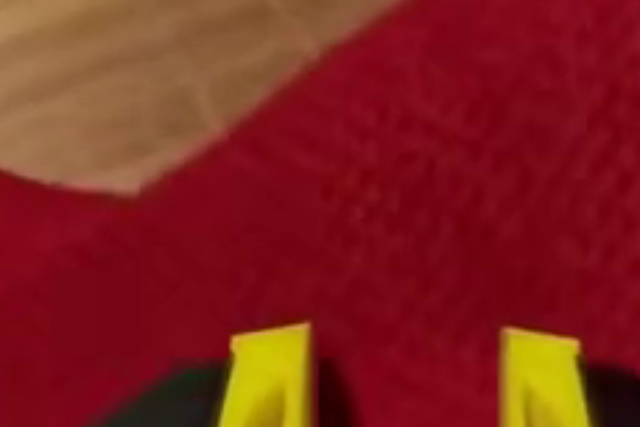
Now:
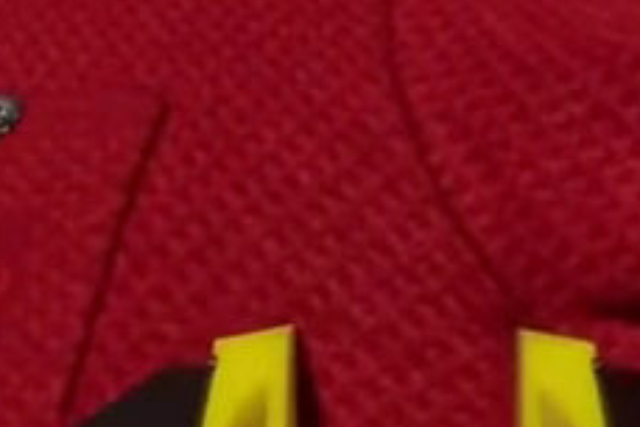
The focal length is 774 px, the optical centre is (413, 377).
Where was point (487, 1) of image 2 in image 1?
out of view
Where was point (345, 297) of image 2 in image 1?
out of view
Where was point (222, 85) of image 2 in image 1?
out of view
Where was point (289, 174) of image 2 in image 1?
out of view
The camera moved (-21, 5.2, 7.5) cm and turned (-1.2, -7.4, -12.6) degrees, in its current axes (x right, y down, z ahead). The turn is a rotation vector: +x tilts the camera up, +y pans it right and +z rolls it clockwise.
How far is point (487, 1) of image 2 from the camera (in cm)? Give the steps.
In image 1: out of view, so can't triangulate
Depth ≈ 22.2 cm
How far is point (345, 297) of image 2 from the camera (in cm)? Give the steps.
In image 1: out of view, so can't triangulate
Depth ≈ 18.8 cm
